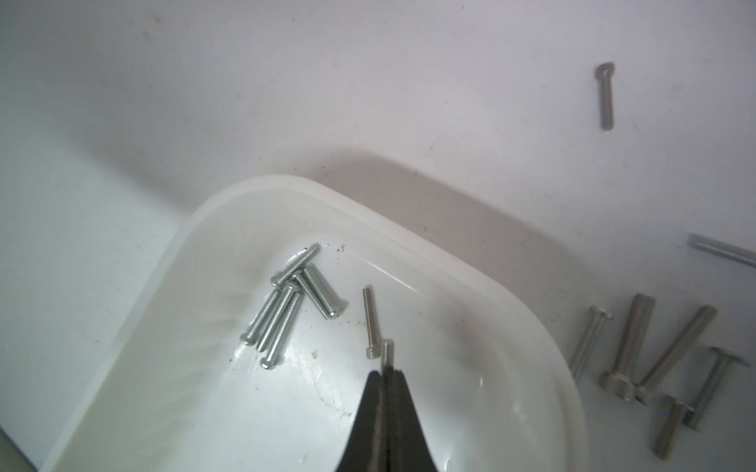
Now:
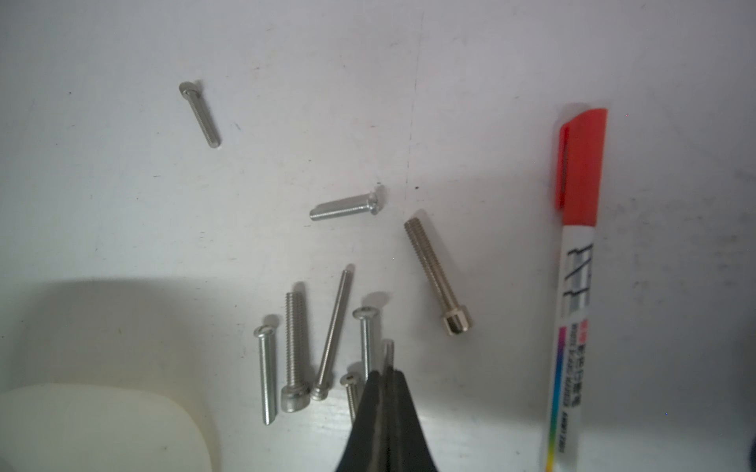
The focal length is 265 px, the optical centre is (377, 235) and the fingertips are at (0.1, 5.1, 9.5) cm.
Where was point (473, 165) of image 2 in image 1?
out of view
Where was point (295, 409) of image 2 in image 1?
[614, 392]
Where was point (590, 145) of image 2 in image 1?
out of view
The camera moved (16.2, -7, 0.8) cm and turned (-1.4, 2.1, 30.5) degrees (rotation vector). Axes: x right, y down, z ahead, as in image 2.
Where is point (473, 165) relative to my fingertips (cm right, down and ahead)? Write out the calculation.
Match in image 1: out of view, so can't triangulate
Estimated depth ≈ 11.6 cm
Right of the camera ≈ 4.2 cm
Down from the camera ≈ -2.8 cm
Offset = (right, down, depth) - fingertips = (4.2, -2.8, 11.6) - (0.1, 5.1, 9.5) = (4.1, -7.9, 2.1) cm
Between the fingers? no
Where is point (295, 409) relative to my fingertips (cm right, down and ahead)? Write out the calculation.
Match in image 1: (614, 392)
Lens distortion: small
Corrected for the turn = (614, 392) rotated by (1.4, -2.1, -30.5) degrees = (638, 246)
Disparity in x = 638 - 295 = 343 px
Pixels from centre = 638 - 377 = 261 px
Depth = (focal length × move right - pixels from centre × move ahead) / disparity = (265 × 16.2 - 261 × 0.8) / 343 = (4293 - 208.8) / 343 = 4084.2 / 343 = 11.9 cm
Right of the camera ≈ -3.7 cm
Down from the camera ≈ 7.3 cm
Offset = (right, down, depth) - fingertips = (-3.7, 7.3, 11.9) - (0.1, 5.1, 9.5) = (-3.8, 2.2, 2.4) cm
Between the fingers? no
